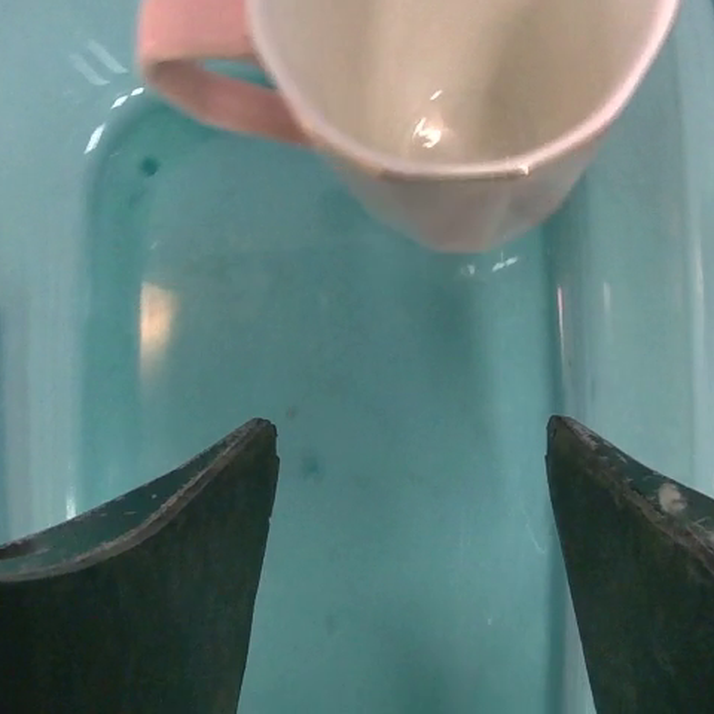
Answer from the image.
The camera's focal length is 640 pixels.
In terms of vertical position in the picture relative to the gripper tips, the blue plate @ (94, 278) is further up.
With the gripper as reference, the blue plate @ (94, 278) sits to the left.
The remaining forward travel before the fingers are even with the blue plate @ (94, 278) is 0.103 meters.
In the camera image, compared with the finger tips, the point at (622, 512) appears lower.
